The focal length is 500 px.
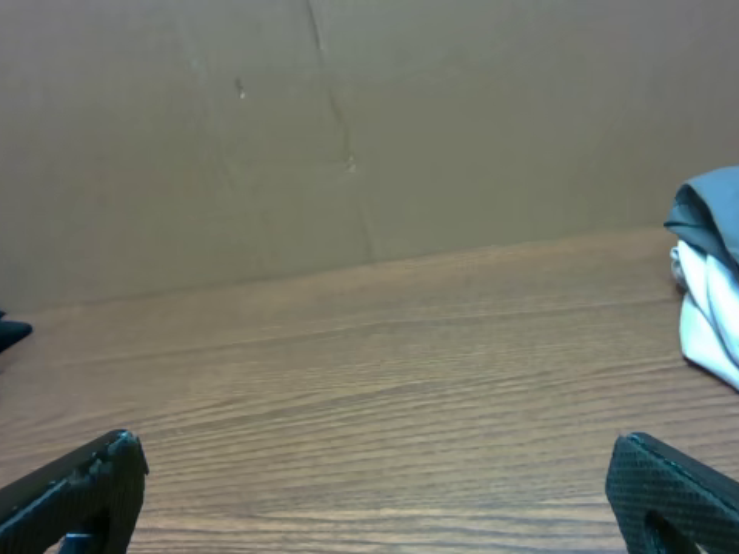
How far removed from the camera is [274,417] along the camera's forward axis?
0.411 meters

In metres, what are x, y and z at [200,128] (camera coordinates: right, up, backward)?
(-0.197, 0.174, -0.584)

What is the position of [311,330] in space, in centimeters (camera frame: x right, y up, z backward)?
(-6.0, -5.6, -52.8)

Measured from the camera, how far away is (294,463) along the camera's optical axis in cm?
35.9

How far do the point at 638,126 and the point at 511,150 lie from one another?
0.134 meters

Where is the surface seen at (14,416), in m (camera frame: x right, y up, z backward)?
(-0.354, -0.139, -0.499)

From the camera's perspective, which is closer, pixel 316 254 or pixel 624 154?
pixel 624 154

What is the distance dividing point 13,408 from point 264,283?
0.986 feet

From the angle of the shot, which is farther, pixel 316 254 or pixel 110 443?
pixel 316 254

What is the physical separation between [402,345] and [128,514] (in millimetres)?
382

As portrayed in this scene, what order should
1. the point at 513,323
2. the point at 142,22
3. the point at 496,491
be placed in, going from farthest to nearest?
the point at 142,22, the point at 513,323, the point at 496,491

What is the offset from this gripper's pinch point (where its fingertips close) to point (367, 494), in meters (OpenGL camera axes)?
(-0.002, -0.105, -0.225)

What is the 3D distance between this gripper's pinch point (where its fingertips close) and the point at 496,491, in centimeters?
24.0

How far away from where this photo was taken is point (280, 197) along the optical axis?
24.34 inches

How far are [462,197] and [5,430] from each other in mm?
531

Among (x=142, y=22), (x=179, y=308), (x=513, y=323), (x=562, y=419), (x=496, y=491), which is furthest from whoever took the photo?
(x=179, y=308)

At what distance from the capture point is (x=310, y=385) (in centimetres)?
44.0

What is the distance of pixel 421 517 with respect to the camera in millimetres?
296

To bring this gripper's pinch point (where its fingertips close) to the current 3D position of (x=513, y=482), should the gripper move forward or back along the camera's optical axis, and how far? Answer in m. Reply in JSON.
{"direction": "forward", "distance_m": 0.210}

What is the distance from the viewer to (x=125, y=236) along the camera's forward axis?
26.41 inches

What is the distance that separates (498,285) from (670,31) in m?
0.303

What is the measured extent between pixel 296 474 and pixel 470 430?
12.6 centimetres

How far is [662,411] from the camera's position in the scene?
0.327 m

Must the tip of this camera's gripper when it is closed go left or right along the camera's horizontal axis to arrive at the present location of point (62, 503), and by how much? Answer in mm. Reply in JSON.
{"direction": "left", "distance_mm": 45}

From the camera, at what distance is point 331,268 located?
2.169 ft

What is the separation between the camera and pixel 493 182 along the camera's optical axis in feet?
1.901
